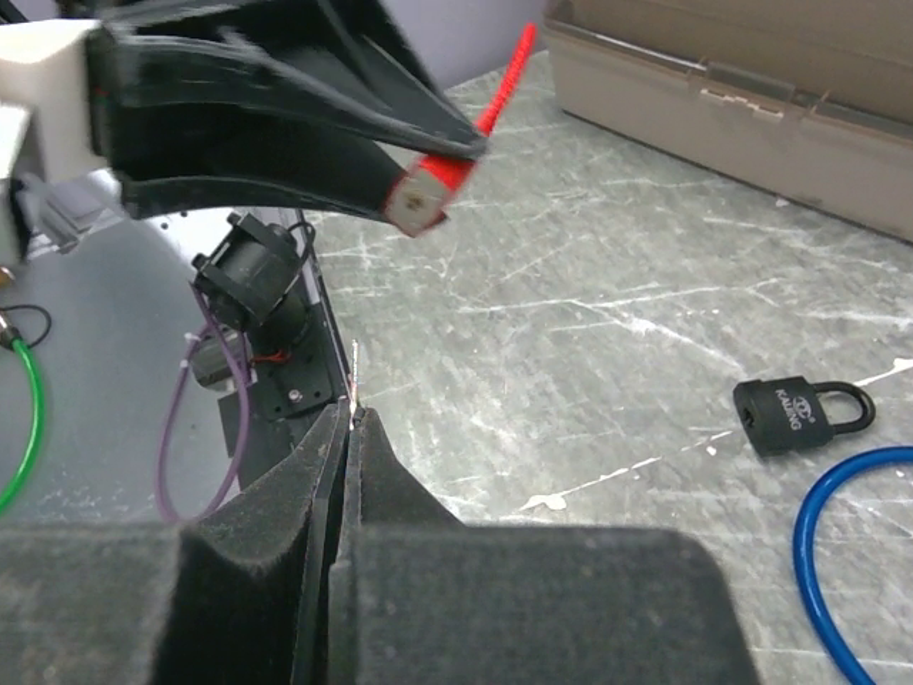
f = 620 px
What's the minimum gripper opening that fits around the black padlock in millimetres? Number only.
53
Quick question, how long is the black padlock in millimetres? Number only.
93
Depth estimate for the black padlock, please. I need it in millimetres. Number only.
453
